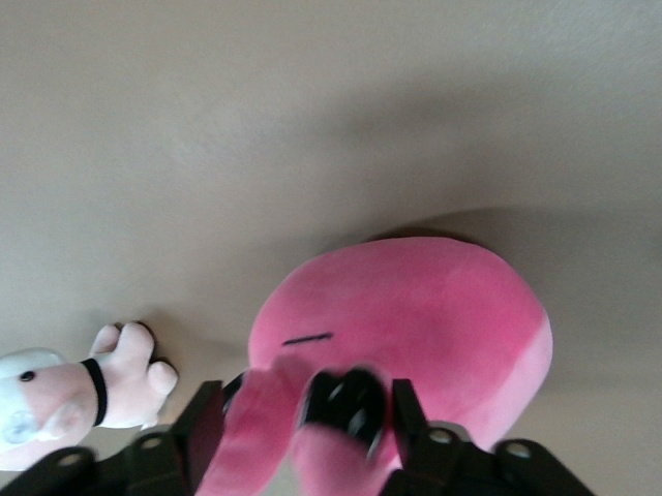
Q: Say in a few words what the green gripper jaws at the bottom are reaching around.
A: The jaws are black, around something pink.
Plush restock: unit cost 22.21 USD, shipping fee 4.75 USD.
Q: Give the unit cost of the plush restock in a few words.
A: 22.21 USD per unit
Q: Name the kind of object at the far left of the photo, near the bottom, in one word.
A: Plush
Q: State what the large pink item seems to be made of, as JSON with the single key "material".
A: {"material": "plush fabric"}
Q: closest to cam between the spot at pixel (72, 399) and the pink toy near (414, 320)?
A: the pink toy near (414, 320)
